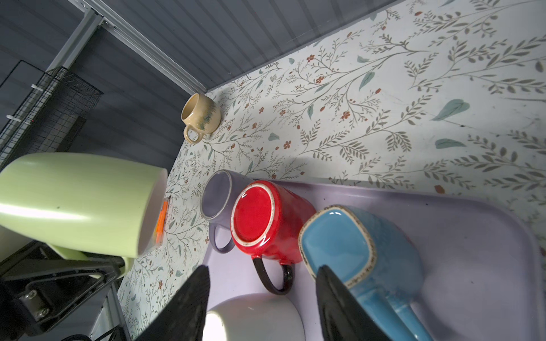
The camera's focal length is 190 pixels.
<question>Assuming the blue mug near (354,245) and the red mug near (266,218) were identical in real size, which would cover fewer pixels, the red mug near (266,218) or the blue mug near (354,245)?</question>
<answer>The red mug</answer>
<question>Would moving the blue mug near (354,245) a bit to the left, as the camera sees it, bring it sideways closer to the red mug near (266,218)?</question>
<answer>Yes</answer>
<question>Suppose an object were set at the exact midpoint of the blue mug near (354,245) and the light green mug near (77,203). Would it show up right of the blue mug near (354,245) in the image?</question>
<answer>No</answer>
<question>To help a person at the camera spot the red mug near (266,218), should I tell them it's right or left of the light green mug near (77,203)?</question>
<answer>Right</answer>
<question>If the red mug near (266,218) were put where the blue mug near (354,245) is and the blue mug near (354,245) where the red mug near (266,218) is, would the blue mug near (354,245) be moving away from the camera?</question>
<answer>Yes</answer>
